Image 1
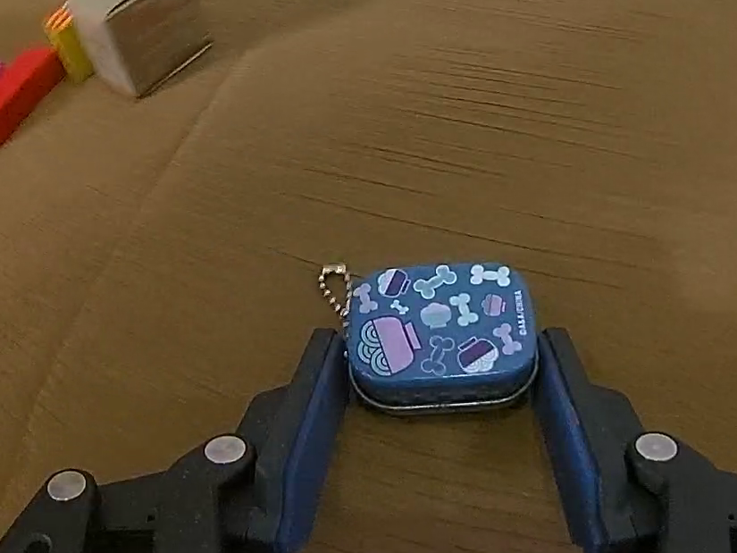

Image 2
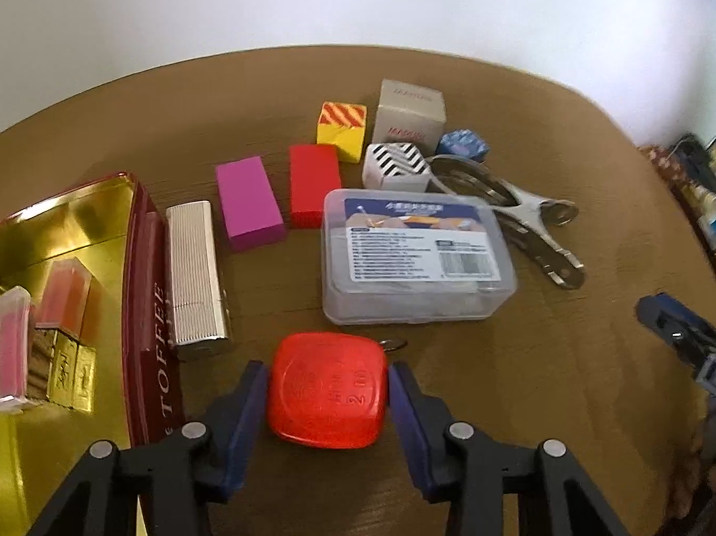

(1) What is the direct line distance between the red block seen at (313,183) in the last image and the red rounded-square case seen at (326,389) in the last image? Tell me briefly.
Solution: That's roughly 11.4 cm.
